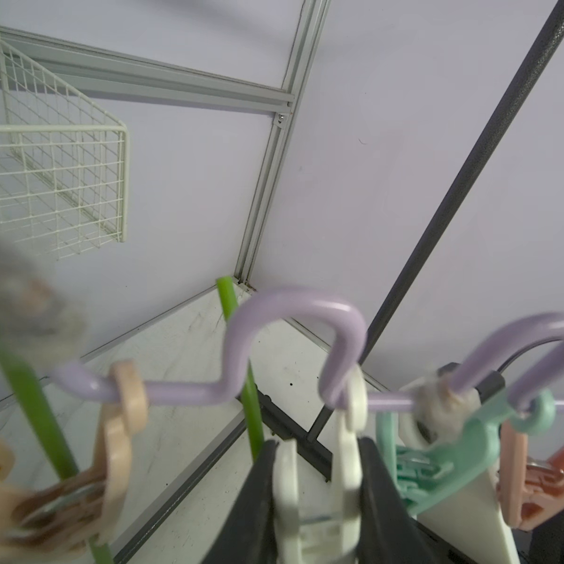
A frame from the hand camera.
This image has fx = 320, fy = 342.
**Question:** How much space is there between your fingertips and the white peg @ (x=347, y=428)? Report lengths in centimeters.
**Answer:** 1.7

